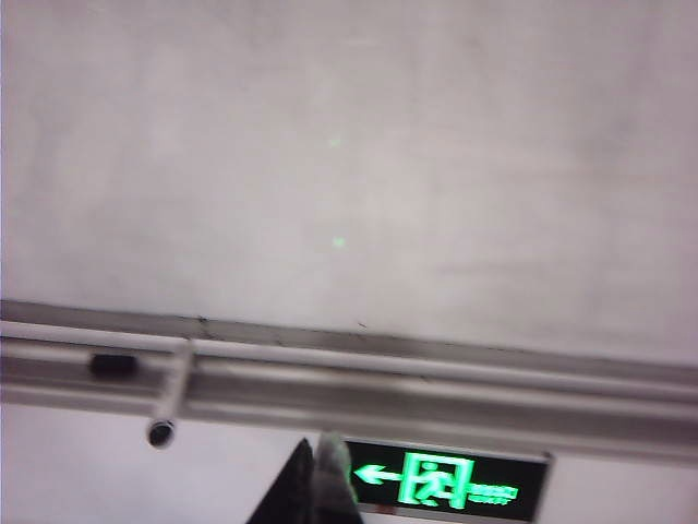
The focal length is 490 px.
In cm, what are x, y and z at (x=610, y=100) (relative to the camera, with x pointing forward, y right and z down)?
(34.1, 17.4, -10.9)

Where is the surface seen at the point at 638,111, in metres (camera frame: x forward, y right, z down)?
(0.343, 0.195, -0.102)

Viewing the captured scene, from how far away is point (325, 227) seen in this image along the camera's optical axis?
0.382 m

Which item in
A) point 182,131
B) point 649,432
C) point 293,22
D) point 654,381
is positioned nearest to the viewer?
point 293,22

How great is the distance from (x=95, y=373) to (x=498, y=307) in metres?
0.329

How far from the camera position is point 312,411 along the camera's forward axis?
1.243ft

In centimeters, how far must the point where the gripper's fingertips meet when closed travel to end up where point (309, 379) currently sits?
32.4

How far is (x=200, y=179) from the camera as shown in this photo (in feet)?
1.211

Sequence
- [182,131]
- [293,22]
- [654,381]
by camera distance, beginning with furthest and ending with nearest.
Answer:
[654,381] → [182,131] → [293,22]

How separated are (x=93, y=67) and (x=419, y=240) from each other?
0.854 ft

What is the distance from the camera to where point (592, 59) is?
331 millimetres

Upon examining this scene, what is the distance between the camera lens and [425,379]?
424mm

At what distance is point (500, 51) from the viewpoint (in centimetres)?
33.1

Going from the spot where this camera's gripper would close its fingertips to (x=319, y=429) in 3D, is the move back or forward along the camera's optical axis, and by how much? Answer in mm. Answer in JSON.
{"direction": "forward", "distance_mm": 274}

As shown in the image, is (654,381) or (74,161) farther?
(654,381)

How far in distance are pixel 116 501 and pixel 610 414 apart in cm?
44.3

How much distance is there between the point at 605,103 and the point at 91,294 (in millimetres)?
417

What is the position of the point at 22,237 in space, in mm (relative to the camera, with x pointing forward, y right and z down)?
(390, -261, -18)

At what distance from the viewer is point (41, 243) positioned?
39.3 centimetres

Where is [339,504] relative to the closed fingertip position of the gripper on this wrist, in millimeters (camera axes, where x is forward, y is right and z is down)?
(-18, 6, 1)

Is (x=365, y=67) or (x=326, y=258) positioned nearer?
(x=365, y=67)

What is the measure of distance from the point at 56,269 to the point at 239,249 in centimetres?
15.0

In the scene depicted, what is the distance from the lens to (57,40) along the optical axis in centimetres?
33.4

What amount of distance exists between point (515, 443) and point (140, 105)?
366 millimetres

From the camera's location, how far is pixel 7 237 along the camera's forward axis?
391 millimetres

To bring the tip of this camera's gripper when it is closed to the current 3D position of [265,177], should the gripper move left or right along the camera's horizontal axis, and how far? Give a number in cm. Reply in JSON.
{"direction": "left", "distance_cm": 5.8}
